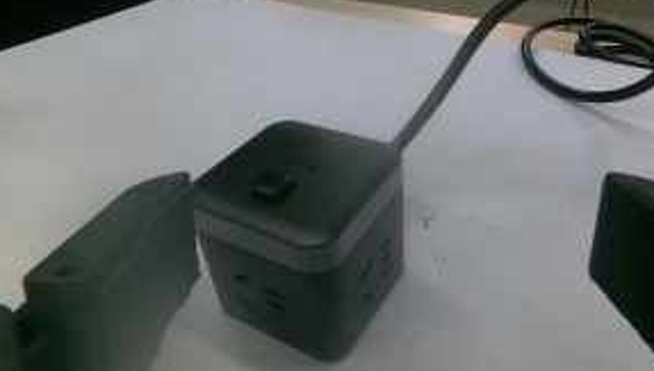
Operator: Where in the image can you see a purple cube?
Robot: Not in this picture
Operator: distance from camera to the surface at 21,269? No need to be exact. Spell it out.
Robot: Two hundred twenty-nine millimetres
Operator: please estimate depth for the cube
No need to be exact. Spell it out.
Robot: One hundred forty-four millimetres
